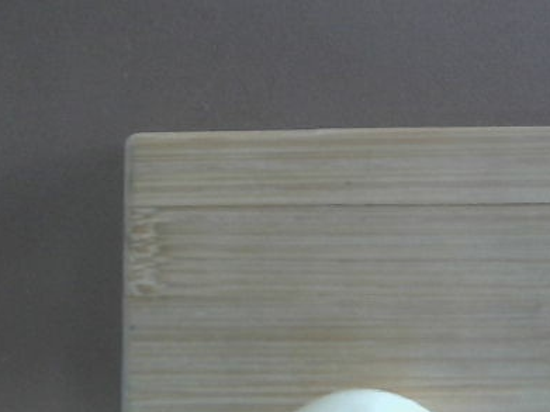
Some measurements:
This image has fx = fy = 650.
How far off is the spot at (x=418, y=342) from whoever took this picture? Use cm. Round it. 17 cm
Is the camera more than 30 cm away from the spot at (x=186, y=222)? No
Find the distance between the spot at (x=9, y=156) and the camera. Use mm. 192 mm
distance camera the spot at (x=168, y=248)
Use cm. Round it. 17 cm
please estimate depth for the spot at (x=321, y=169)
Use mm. 168 mm
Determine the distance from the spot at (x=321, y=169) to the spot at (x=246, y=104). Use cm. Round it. 3 cm
